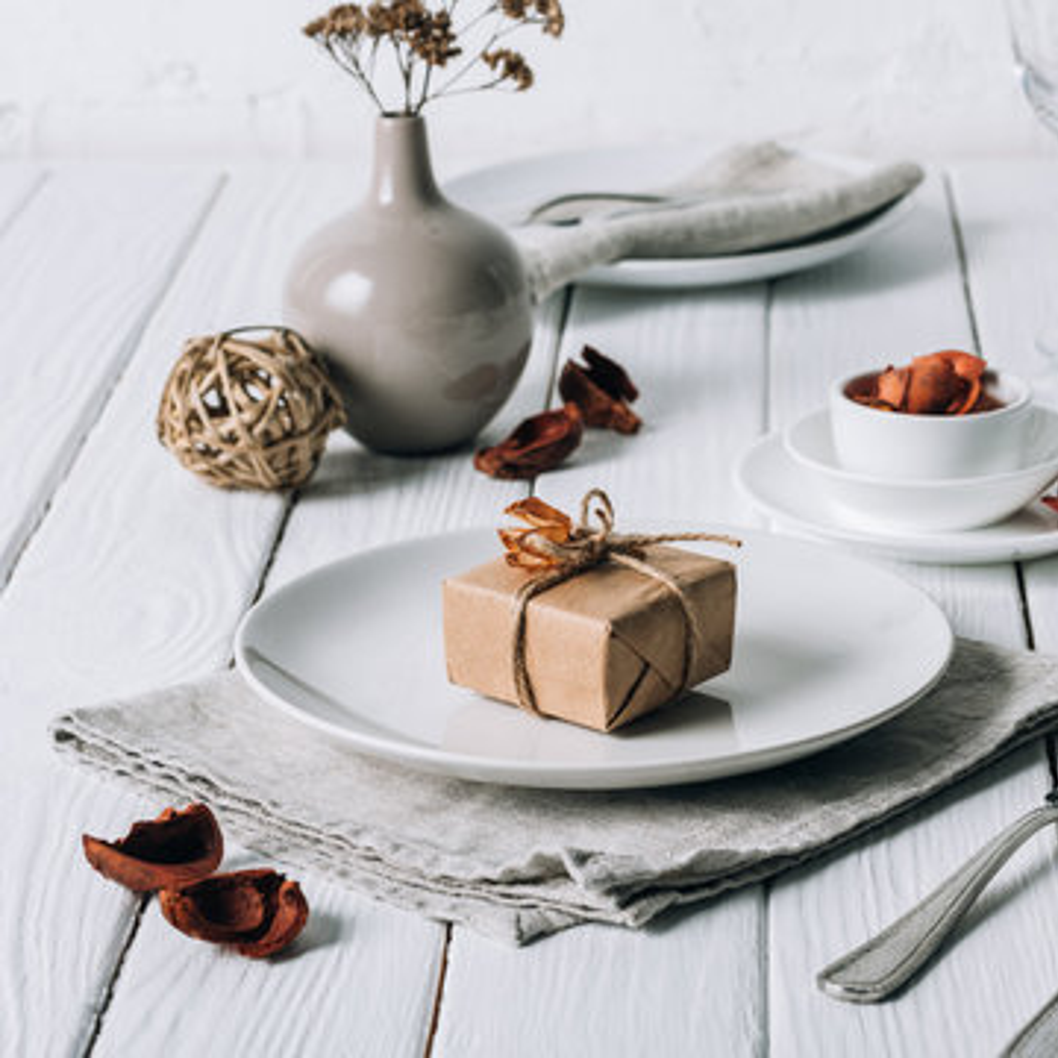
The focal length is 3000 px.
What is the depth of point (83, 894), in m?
0.833
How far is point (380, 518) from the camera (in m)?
1.091
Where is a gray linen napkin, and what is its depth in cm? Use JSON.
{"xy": [553, 827], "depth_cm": 84.5}
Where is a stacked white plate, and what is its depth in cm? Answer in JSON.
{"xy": [962, 504], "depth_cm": 103.1}
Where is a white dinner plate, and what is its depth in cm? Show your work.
Position in the image: (718, 730)
Opposite edges: (242, 671), (947, 659)
Apparent span = sqrt((947 - 242)^2 + (671 - 659)^2) = 705 px
Real span: about 21.4 cm
Depth = focal length * real span / apparent span = 3000 * 21.4 / 705 = 91.1 cm
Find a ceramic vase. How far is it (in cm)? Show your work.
Position in the image: (412, 304)
Opposite edges: (380, 119), (436, 451)
Apparent span = sqrt((436 - 380)^2 + (451 - 119)^2) = 337 px
Real span: about 12.6 cm
Depth = focal length * real span / apparent span = 3000 * 12.6 / 337 = 112.2 cm
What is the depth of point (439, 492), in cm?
111.5
